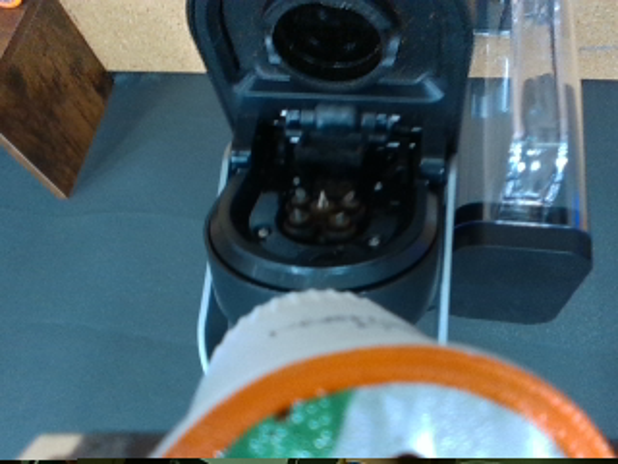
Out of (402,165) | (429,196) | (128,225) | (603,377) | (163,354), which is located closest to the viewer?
(429,196)

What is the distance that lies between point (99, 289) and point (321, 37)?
0.407 metres

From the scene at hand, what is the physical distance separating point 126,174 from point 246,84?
0.405 m

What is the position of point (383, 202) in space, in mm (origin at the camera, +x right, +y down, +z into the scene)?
(31, -14, 285)

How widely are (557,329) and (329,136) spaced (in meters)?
0.331

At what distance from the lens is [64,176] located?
66.0 centimetres

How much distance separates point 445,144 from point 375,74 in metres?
0.051

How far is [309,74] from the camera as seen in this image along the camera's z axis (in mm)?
273

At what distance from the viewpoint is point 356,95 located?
27.8 cm

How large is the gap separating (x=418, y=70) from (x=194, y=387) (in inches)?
14.37

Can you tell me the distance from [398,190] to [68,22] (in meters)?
0.523

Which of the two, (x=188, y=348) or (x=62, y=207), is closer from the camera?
(x=188, y=348)

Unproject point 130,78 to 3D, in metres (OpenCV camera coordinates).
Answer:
(-0.231, -0.186, 0.726)

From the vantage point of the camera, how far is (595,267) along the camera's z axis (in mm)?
537

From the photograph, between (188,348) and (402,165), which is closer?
(402,165)

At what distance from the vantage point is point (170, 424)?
50.9 centimetres

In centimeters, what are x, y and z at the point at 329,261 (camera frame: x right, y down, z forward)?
(0.4, 1.2, 23.6)

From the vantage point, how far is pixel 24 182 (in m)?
0.670

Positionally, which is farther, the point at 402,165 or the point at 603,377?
the point at 603,377

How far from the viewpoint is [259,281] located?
23.5cm

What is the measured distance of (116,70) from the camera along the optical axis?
0.722 m

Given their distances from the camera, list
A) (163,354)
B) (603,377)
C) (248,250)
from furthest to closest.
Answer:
(163,354), (603,377), (248,250)

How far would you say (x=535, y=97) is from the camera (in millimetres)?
317
